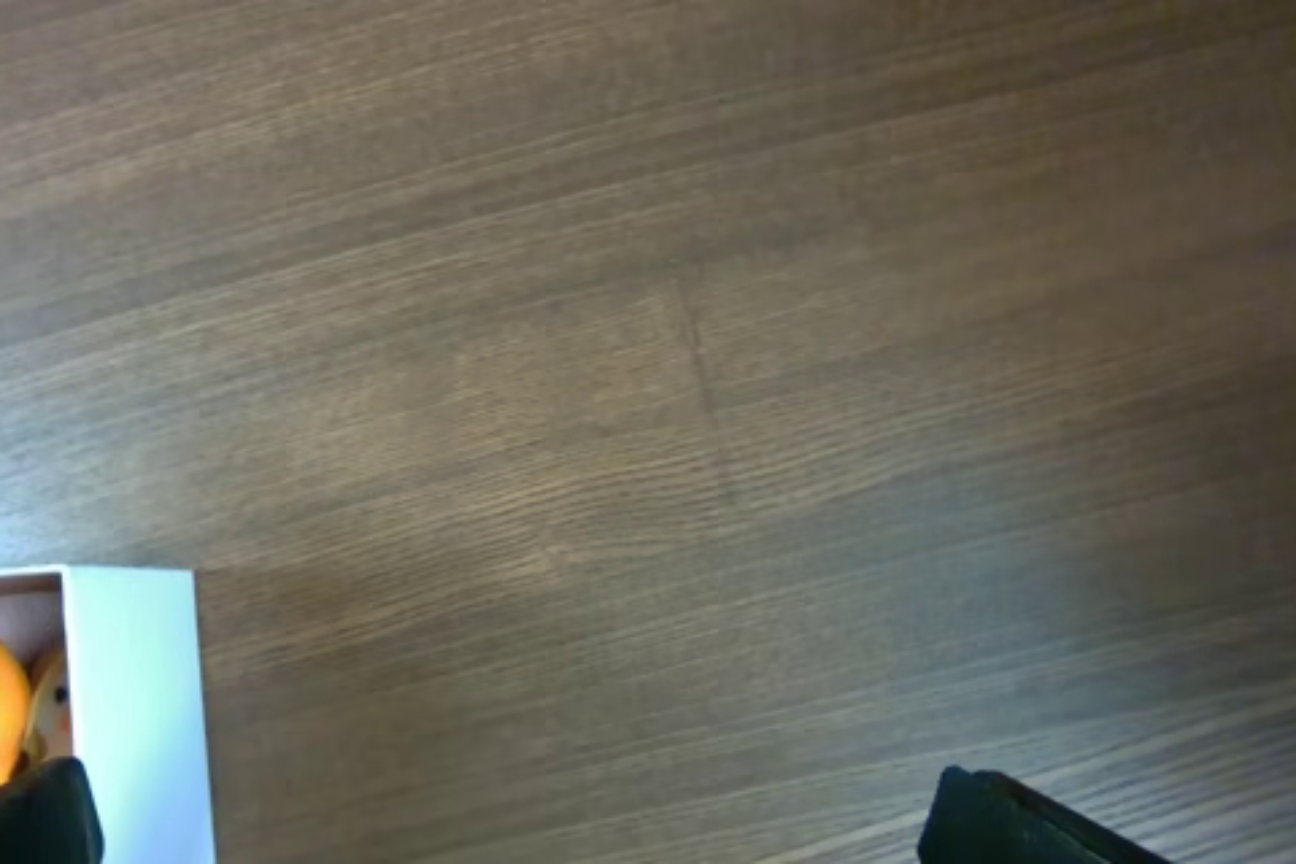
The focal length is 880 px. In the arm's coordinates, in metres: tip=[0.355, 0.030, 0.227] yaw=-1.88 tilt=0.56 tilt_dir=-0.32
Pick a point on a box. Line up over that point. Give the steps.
Box: pixel (103, 608)
Going straight down, the gripper lands at: (532, 662)
Gap right in the picture ~ -0.129 m
Gap up in the picture ~ 0.019 m
Picture right, in the arm's axes = (cos(yaw), sin(yaw)) = (cos(-1.88), sin(-1.88)) = (-0.304, -0.953)
Picture up, in the arm's axes = (-sin(yaw), cos(yaw)) = (0.953, -0.304)
Move = gap right * picture right + gap up * picture up = -0.129 * (-0.304, -0.953) + 0.019 * (0.953, -0.304) = (0.057, 0.117) m
New position = tip + move = (0.355, 0.030) + (0.057, 0.117) = (0.412, 0.147) m
Distance to move = sqrt(0.057**2 + 0.117**2) = 0.130 m
Lined up before the move (within 0.02 m)? 0.130 >= 0.02, so no
